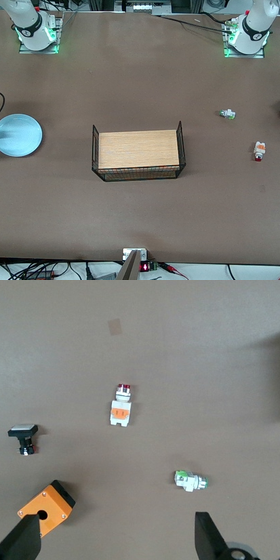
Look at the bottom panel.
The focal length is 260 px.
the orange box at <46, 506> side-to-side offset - left by 16.5 cm
